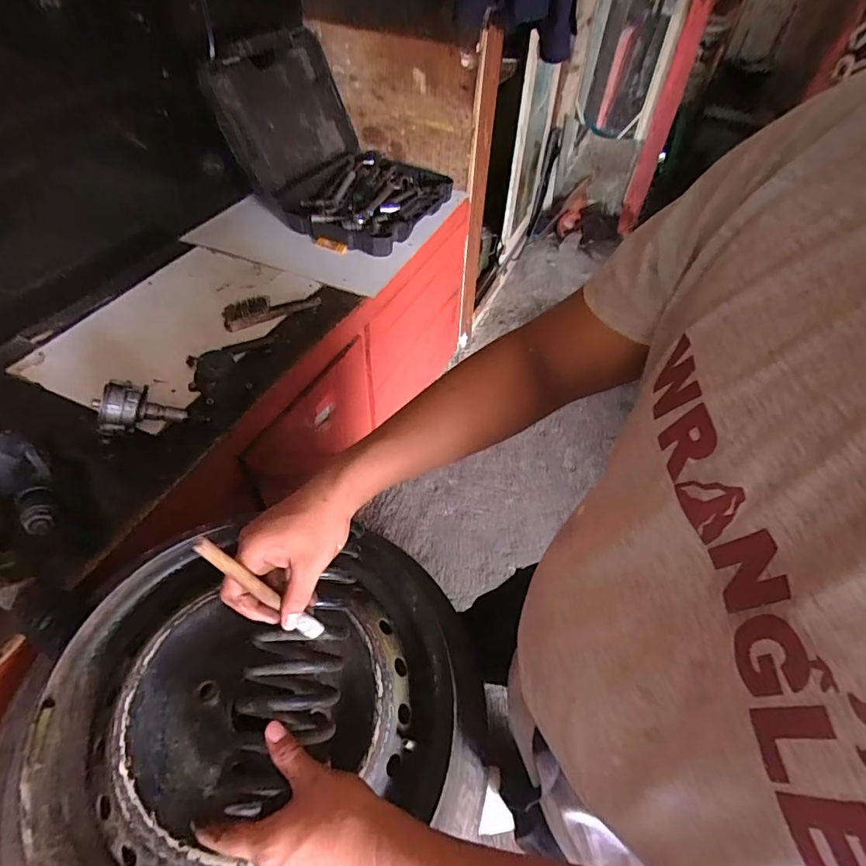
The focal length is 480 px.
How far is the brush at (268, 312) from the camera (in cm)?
105.0
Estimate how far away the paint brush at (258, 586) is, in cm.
37.8
